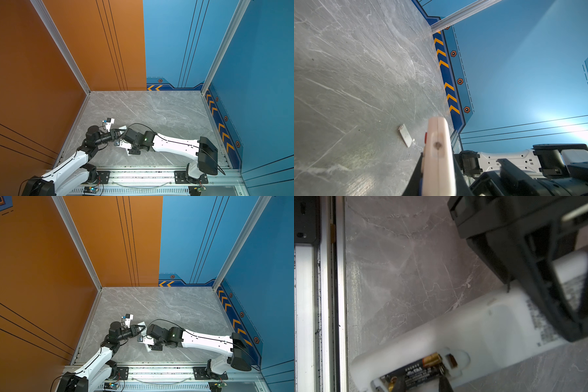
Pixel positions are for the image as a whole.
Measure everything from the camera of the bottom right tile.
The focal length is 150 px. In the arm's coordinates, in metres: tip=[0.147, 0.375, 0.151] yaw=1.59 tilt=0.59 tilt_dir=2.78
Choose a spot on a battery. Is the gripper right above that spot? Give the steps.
Battery: at (416, 373)
Going straight down, the gripper lands at: (420, 379)
Gap right in the picture ≈ -0.003 m
Gap up in the picture ≈ 0.004 m
Picture right, in the arm's axes = (cos(yaw), sin(yaw)) = (cos(1.59), sin(1.59)) = (-0.019, 1.000)
Picture up, in the arm's axes = (-sin(yaw), cos(yaw)) = (-1.000, -0.019)
Move = gap right × picture right + gap up × picture up = -0.003 × (-0.019, 1.000) + 0.004 × (-1.000, -0.019) = (-0.004, -0.003) m
Goal = tip + move = (0.147, 0.375) + (-0.004, -0.003) = (0.143, 0.372) m
Distance to move = √((-0.004)² + (-0.003)²) = 0.005 m
Lined up (within 0.02 m)? 0.005 < 0.02, so yes
